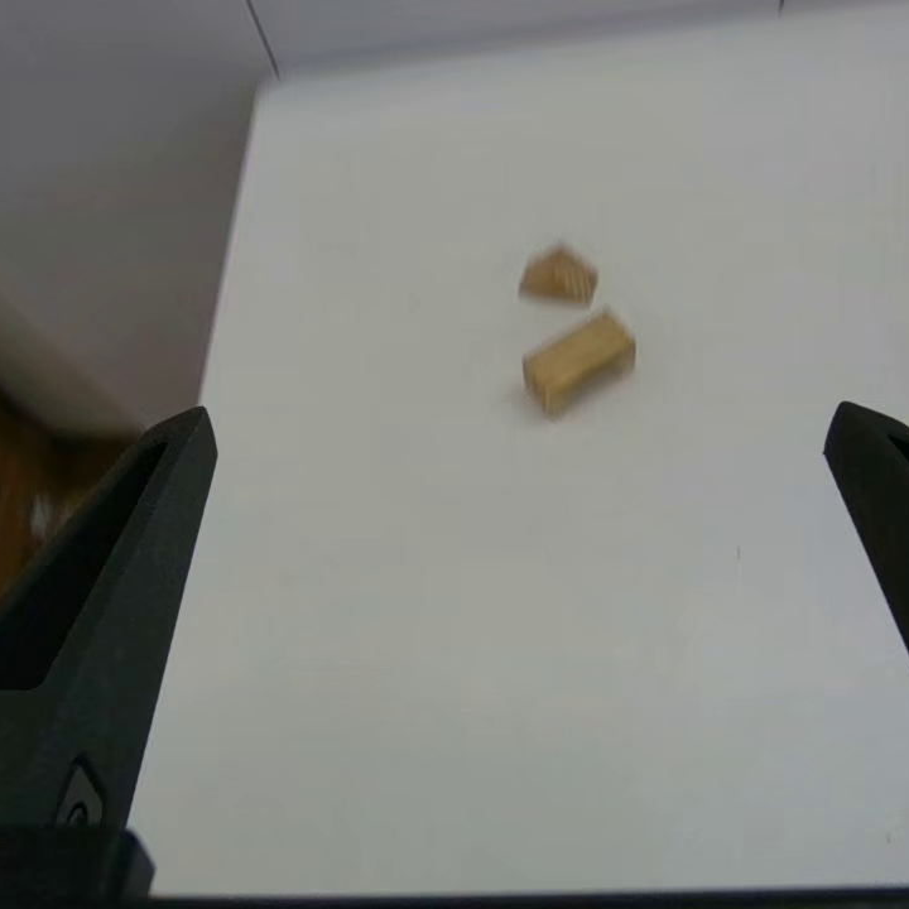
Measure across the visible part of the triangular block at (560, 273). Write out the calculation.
True size ≈ 4.5 cm
Edges: (526, 268), (596, 280)
Apparent size = √((596 − 526)² + (280 − 268)²) = 71 px
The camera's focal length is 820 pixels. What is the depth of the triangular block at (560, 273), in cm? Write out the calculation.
Depth = focal length × true size ÷ apparent size = 820 × 4.5 ÷ 71 = 52.0 cm
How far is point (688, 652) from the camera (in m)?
0.408
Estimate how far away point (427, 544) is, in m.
0.456
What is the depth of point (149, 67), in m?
0.670
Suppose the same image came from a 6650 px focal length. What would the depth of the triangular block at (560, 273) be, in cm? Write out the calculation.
Depth = focal length × true size ÷ apparent size = 6650 × 4.5 ÷ 71 = 421.5 cm
